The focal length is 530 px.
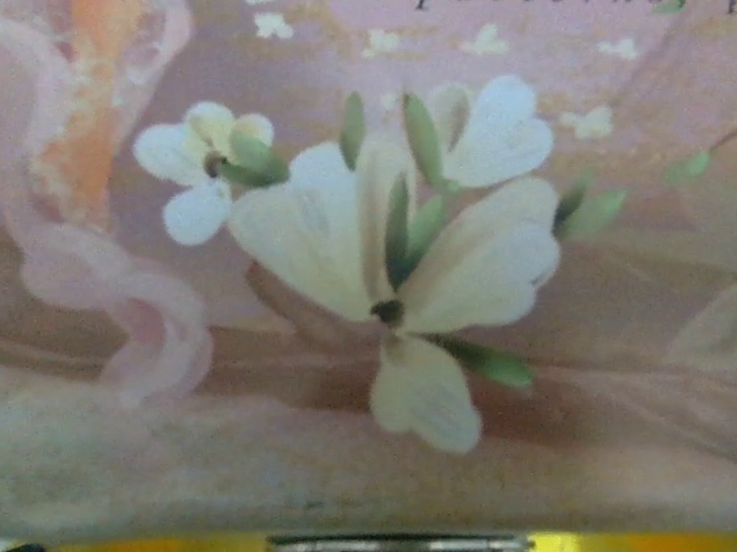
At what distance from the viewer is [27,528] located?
6.8 centimetres

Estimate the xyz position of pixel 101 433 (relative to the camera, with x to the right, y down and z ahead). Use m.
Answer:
(-0.035, 0.020, 0.070)

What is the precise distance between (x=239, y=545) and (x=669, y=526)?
0.181ft

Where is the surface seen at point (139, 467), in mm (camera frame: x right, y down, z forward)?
(-29, 25, 68)

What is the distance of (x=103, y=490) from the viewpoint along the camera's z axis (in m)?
0.07

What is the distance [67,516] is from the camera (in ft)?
0.22

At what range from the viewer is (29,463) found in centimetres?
7.0

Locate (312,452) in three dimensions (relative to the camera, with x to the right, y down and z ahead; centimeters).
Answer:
(-0.7, 2.3, 6.8)

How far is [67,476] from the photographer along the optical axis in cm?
6.9

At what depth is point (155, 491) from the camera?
0.07m

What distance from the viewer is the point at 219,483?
0.07m

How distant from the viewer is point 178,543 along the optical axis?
6.7 centimetres

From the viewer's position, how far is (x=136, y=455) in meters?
0.07
